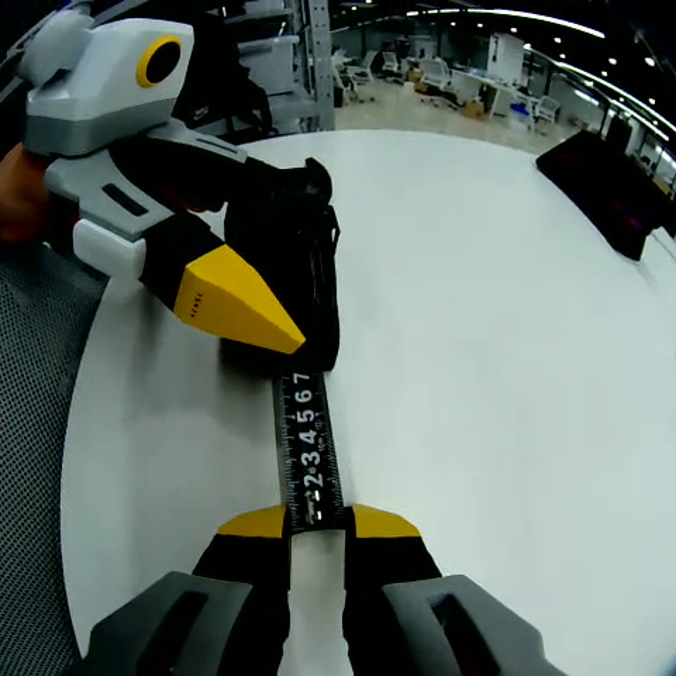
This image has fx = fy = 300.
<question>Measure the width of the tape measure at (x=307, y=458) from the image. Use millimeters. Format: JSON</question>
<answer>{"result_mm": 22}</answer>
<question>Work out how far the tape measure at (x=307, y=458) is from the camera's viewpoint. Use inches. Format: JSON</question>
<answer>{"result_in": 4.4}</answer>
